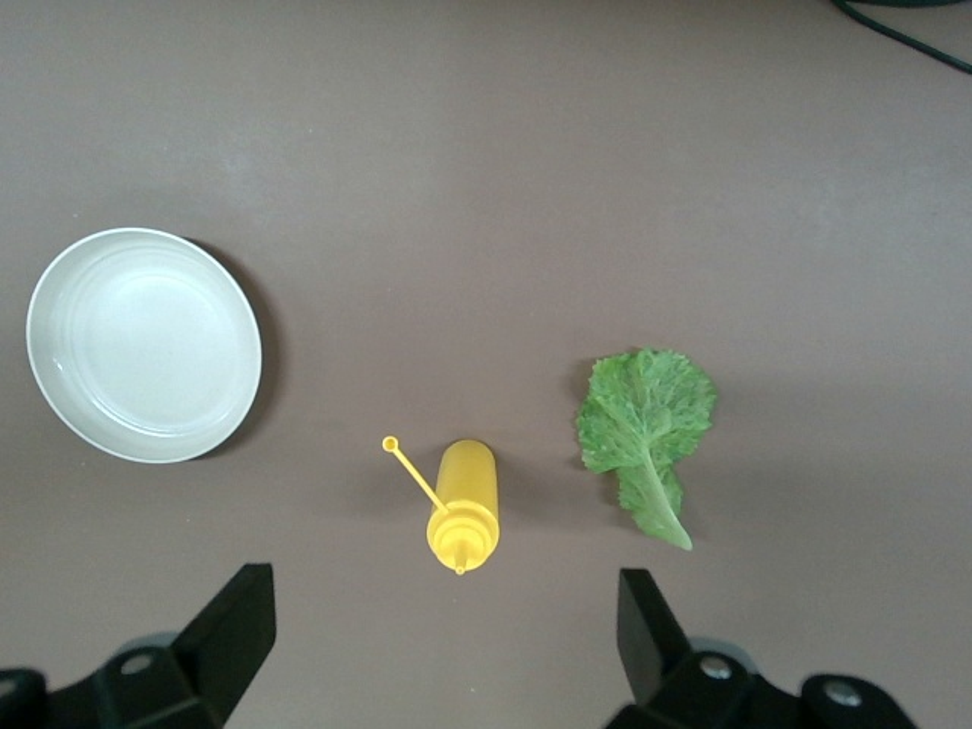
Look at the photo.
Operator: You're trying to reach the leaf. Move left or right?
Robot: right
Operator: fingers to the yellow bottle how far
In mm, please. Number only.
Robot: 218
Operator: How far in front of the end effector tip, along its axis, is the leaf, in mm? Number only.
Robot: 327
